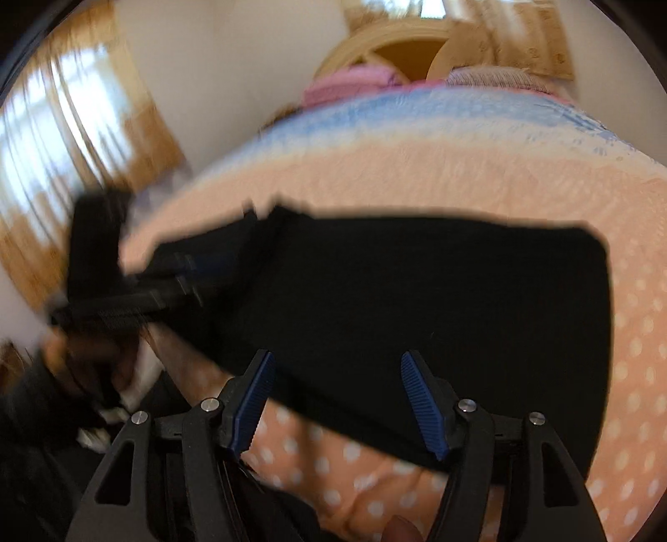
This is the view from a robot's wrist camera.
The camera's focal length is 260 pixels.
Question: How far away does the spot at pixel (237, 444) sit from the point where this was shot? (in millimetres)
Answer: 62

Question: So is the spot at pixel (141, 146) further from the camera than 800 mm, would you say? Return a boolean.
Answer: true

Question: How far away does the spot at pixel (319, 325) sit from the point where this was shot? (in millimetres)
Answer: 153

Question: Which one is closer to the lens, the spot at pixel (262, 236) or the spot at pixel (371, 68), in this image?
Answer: spot at pixel (262, 236)

